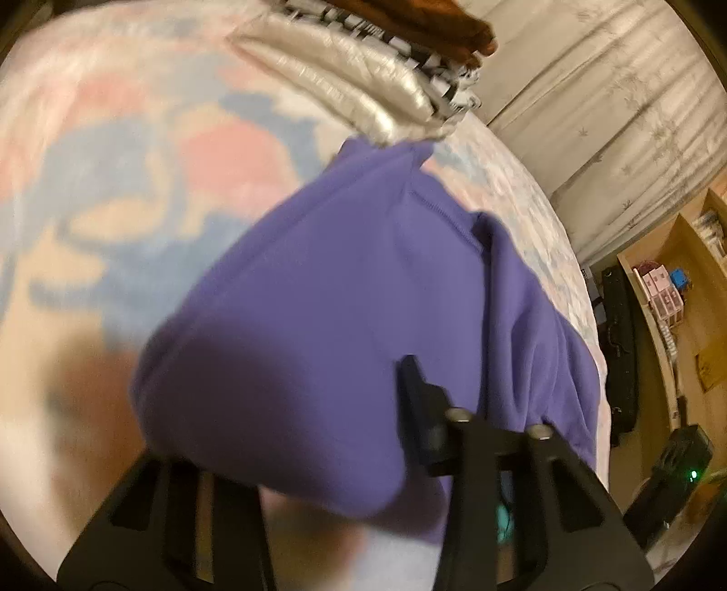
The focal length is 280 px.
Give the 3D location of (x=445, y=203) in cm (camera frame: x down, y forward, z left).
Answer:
(-6.9, 21.3, -7.0)

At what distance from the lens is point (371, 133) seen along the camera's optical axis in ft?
0.853

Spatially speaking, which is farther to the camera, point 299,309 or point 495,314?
point 495,314

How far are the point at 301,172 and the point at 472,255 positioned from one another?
139mm

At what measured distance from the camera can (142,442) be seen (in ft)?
0.211

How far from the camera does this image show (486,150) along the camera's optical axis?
0.627 meters

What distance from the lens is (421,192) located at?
0.655ft

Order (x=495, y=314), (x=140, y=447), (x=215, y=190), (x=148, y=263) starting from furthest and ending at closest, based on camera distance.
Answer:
(x=495, y=314)
(x=215, y=190)
(x=148, y=263)
(x=140, y=447)

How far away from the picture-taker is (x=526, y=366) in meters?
0.160

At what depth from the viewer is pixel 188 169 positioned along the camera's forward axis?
4.85 inches

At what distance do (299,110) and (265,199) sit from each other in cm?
12.9

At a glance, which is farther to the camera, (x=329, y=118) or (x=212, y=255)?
(x=329, y=118)

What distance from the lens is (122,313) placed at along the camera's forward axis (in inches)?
3.15

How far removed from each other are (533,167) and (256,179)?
143.3cm

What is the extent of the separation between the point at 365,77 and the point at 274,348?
282mm

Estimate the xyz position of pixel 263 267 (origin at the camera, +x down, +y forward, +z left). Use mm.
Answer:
(-8, 92, 32)

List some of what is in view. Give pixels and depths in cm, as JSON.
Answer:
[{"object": "purple sweatshirt", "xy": [341, 273], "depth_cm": 11.5}]

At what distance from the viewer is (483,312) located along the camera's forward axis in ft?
0.593
